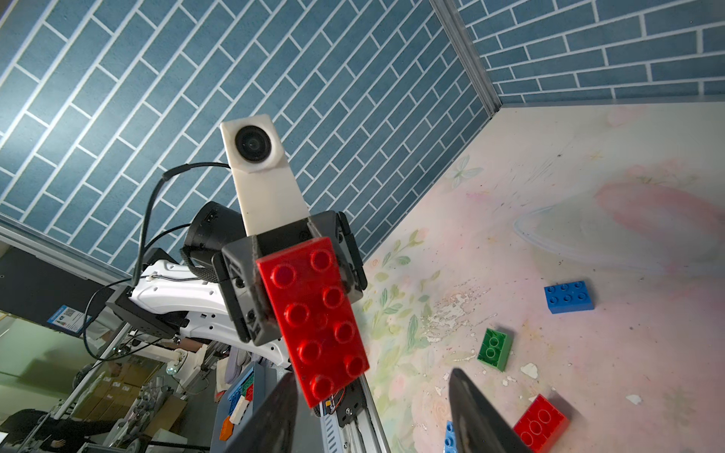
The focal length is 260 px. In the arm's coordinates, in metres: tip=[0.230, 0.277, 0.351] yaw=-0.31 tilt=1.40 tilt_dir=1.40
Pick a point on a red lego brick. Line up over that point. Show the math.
Red lego brick: pixel (300, 271)
Where the gripper would land: below the picture
Offset right in the picture ~ -0.006 m
Offset up in the picture ~ 0.029 m
Picture right, in the arm's axes = (cos(yaw), sin(yaw)) = (cos(-0.31), sin(-0.31)) = (0.952, -0.305)
Picture up, in the arm's axes = (-sin(yaw), cos(yaw)) = (0.305, 0.952)
Move = offset right * picture right + offset up * picture up = -0.006 * (0.952, -0.305) + 0.029 * (0.305, 0.952) = (0.003, 0.029) m
Goal = tip + move = (0.230, 0.277) + (0.003, 0.029) = (0.233, 0.306) m
Distance to move = sqrt(0.003**2 + 0.029**2) = 0.029 m
Lined up before moving (within 0.02 m)? 0.029 >= 0.02, so no
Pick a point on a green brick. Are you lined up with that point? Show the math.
Green brick: pixel (497, 342)
Where the gripper would land: below the picture
Offset right in the picture ~ -0.020 m
Offset up in the picture ~ 0.167 m
Picture right, in the arm's axes = (cos(yaw), sin(yaw)) = (cos(-0.31), sin(-0.31)) = (0.952, -0.305)
Picture up, in the arm's axes = (-sin(yaw), cos(yaw)) = (0.305, 0.952)
Move = offset right * picture right + offset up * picture up = -0.020 * (0.952, -0.305) + 0.167 * (0.305, 0.952) = (0.032, 0.165) m
Goal = tip + move = (0.230, 0.277) + (0.032, 0.165) = (0.262, 0.442) m
Distance to move = sqrt(0.032**2 + 0.165**2) = 0.168 m
Lined up (within 0.02 m)? 0.168 >= 0.02, so no
